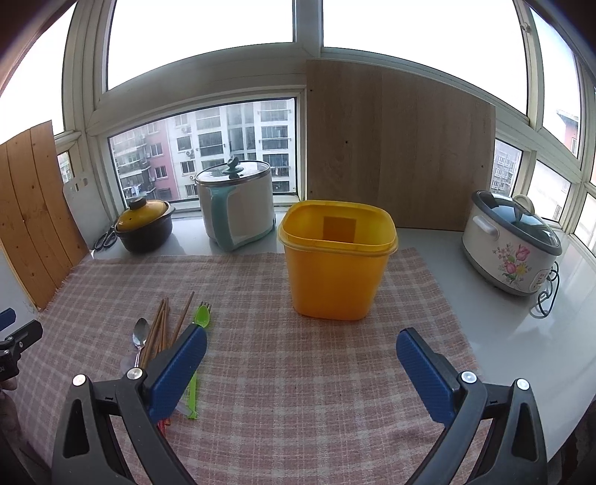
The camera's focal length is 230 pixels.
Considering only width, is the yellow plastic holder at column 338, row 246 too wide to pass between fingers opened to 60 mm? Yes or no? Yes.
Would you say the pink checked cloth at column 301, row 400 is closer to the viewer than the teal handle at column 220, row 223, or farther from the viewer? Closer.
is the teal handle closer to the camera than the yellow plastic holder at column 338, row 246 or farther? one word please Farther.
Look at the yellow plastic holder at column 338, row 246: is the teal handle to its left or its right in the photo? Left.
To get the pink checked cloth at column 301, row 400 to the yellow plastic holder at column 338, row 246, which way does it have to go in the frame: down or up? Up.
